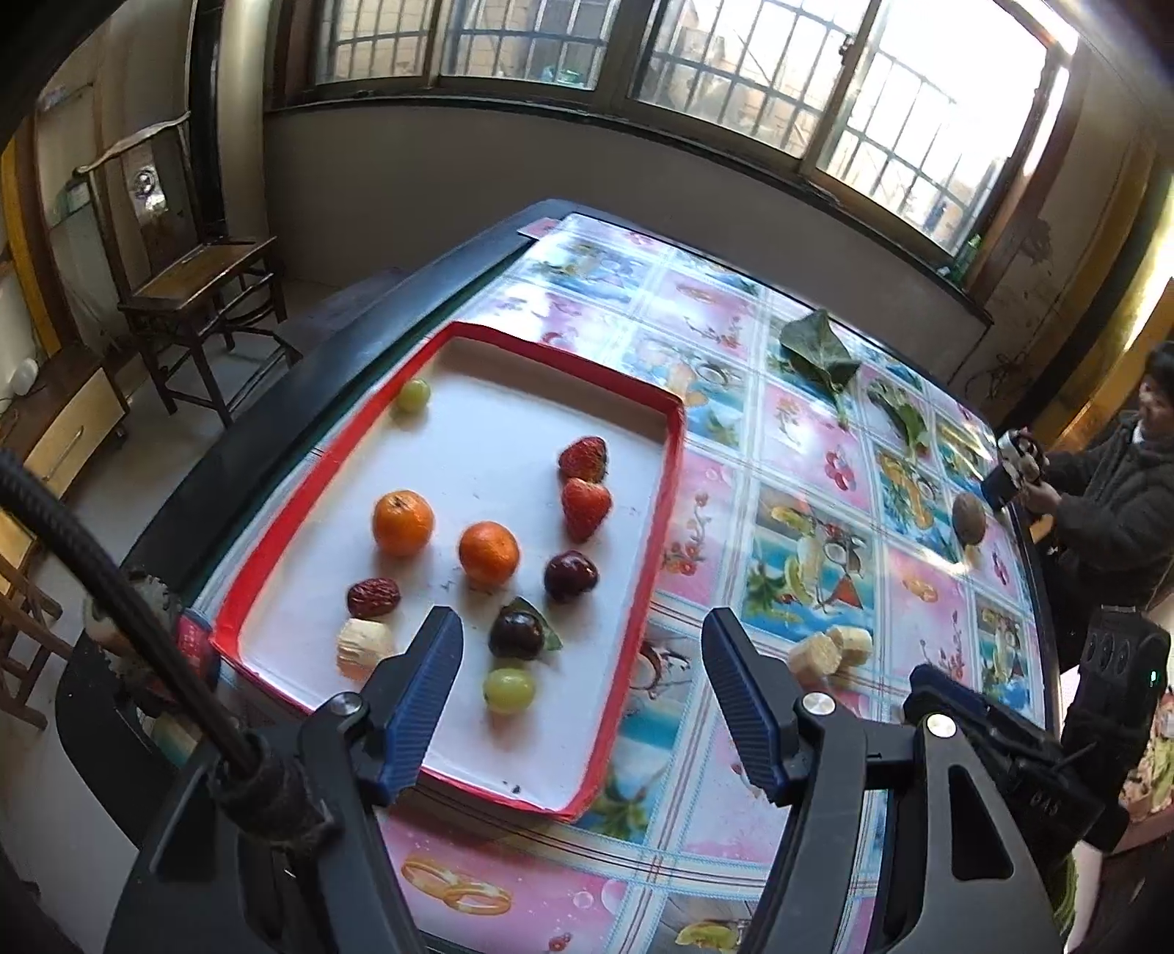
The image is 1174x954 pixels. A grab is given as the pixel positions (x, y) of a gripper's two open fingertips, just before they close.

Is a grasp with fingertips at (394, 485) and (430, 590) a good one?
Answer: Yes

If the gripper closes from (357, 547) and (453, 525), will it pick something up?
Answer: Yes

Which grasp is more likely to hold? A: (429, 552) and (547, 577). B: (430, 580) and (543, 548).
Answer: B

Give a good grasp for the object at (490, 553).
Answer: [[439, 559], [538, 569]]

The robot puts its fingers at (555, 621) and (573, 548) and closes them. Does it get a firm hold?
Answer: Yes

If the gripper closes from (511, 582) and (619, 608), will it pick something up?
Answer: No

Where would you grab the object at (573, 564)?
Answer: [[555, 546], [580, 622]]

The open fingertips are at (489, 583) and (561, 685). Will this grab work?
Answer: No

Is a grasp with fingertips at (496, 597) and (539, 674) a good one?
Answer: No

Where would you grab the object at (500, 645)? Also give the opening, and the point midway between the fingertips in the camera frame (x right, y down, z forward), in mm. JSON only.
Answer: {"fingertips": [[473, 621], [580, 652]], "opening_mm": 58, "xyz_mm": [-29, 73, 225]}

